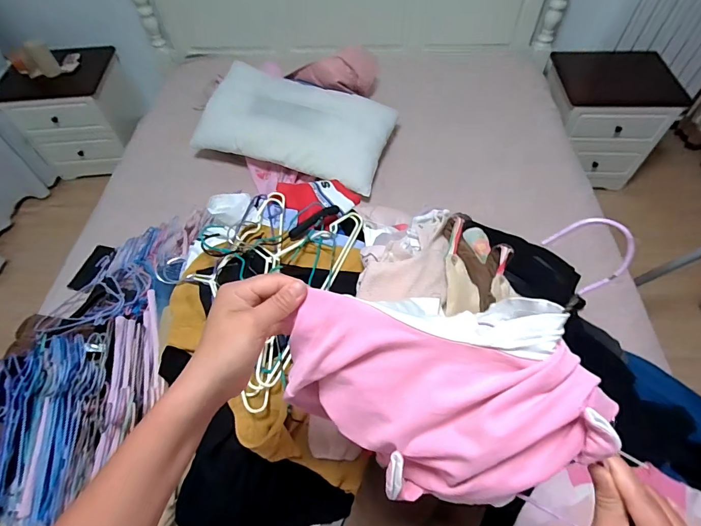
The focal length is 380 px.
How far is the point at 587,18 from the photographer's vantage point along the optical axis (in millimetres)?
1687

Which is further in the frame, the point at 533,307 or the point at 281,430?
the point at 281,430

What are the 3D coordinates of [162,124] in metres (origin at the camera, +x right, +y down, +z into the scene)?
(-0.717, -0.529, 1.466)

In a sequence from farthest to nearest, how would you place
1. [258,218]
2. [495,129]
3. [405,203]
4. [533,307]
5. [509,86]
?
[509,86] → [495,129] → [405,203] → [258,218] → [533,307]

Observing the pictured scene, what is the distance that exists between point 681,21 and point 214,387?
7.706 feet

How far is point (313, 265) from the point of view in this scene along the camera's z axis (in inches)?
29.17

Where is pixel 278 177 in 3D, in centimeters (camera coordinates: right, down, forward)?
(-26.1, -31.1, 139.4)

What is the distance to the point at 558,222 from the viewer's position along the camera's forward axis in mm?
1198

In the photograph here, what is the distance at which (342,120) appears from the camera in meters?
1.38

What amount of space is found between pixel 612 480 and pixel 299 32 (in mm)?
2442

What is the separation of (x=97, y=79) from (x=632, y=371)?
2431mm

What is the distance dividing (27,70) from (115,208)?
1.12 meters

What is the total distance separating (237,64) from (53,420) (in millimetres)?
1360

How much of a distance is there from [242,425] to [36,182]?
7.409ft

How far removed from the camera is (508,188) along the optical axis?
1344 millimetres

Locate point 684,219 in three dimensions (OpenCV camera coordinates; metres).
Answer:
(1.698, -0.221, 1.951)

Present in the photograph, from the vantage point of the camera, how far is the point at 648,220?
203.5 centimetres

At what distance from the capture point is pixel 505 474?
0.993ft

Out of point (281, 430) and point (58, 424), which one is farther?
point (58, 424)

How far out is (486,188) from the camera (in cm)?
136.3

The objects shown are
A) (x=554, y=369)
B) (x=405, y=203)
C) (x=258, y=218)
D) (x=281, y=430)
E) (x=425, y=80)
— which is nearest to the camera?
(x=554, y=369)

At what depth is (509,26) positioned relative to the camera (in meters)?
1.78

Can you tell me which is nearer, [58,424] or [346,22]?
[58,424]
